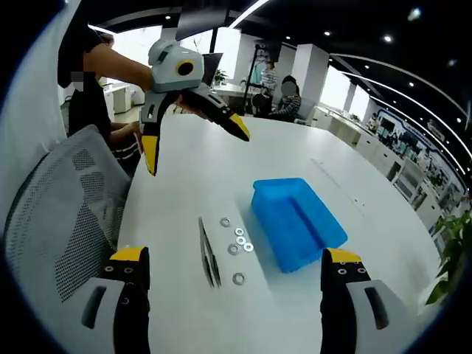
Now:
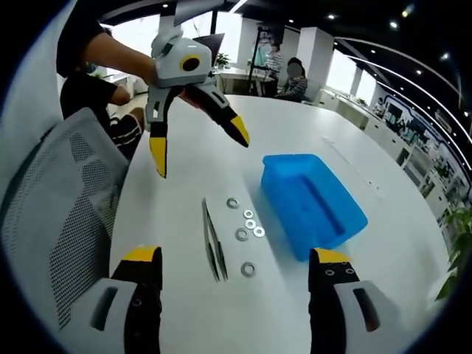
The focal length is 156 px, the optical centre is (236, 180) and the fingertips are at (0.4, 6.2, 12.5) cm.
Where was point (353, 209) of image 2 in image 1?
[335, 228]
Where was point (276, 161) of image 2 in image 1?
[265, 185]
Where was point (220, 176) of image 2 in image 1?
[214, 197]
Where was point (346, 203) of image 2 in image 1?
[329, 222]
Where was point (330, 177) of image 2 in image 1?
[314, 199]
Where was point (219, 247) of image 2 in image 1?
[214, 259]
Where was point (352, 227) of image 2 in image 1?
[333, 243]
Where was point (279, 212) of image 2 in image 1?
[267, 230]
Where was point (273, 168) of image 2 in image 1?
[262, 192]
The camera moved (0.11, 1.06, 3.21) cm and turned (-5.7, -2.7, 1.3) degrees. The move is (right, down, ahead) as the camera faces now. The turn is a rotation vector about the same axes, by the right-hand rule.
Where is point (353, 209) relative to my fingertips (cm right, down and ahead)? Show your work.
Same point in image 1: (335, 228)
Lens distortion: too large to triangulate
Depth ≈ 19.3 cm
Right of the camera ≈ 18.5 cm
Down from the camera ≈ 4.7 cm
From the fingertips = (right, down, depth) - fingertips = (18.5, 4.7, 19.3) - (0.4, 6.2, 12.5) = (18.1, -1.5, 6.8) cm
Between the fingers? no
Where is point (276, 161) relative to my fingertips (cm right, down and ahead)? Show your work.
Same point in image 1: (265, 185)
Lens distortion: small
Without the rotation = (265, 185) rotated by (5.7, 2.7, -1.3) degrees = (273, 169)
Disparity in y = 169 - 161 = 8 px, too small to triangulate
Depth ≈ 25.2 cm
Right of the camera ≈ 6.6 cm
Down from the camera ≈ -3.0 cm
From the fingertips = (right, down, depth) - fingertips = (6.6, -3.0, 25.2) - (0.4, 6.2, 12.5) = (6.2, -9.2, 12.7) cm
Between the fingers? no
